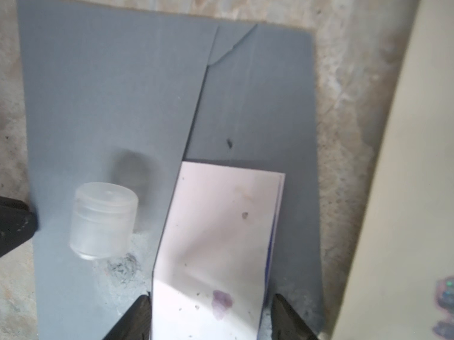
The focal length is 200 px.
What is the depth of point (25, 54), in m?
0.103
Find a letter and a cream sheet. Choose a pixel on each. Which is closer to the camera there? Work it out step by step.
Letter: pixel (218, 231), depth ≈ 9.2 cm
Cream sheet: pixel (440, 155), depth ≈ 6.7 cm
Compare the depths: 6.7 < 9.2
Closer to the camera: cream sheet
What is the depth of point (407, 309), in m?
0.079
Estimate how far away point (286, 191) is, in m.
0.083
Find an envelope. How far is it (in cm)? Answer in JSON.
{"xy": [115, 92], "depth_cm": 9.4}
